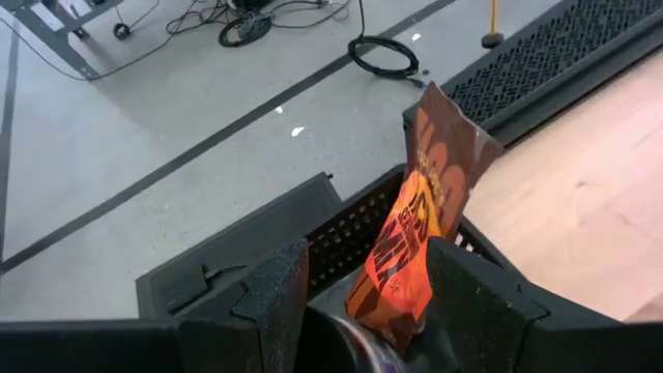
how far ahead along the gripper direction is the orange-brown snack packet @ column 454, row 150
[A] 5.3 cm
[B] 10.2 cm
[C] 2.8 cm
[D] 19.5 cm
C
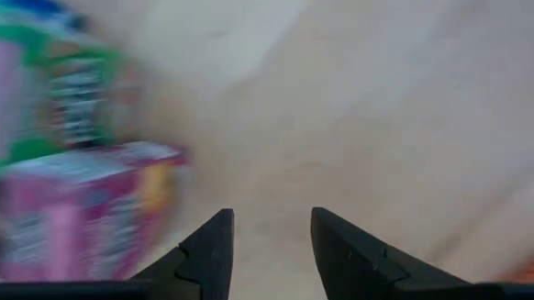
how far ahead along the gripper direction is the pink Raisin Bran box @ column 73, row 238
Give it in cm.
1.5 cm
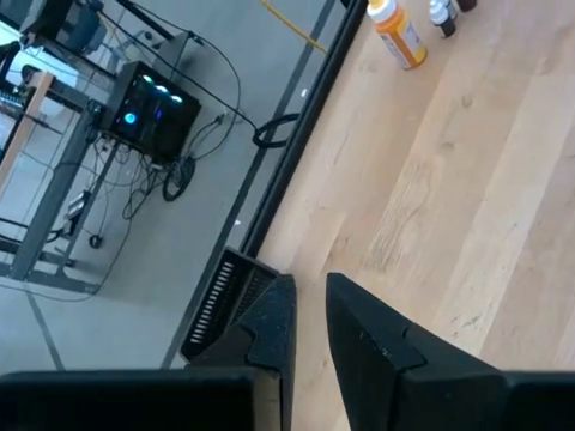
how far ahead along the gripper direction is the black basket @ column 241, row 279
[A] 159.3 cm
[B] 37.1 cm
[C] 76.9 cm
B
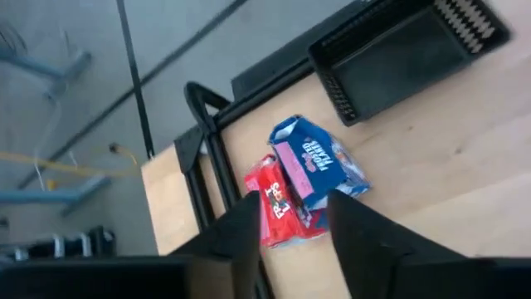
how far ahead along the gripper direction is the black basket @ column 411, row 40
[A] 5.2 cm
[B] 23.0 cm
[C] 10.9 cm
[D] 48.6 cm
B
